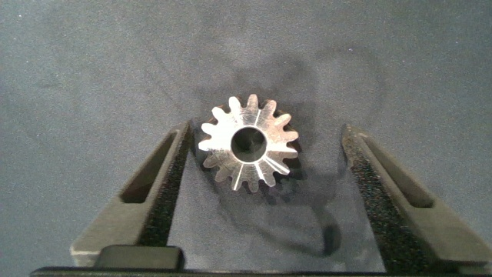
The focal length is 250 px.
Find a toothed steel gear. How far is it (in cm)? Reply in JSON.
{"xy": [248, 147], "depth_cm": 12.0}
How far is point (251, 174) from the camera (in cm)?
10.6
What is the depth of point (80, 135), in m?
0.130
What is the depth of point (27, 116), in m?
0.129
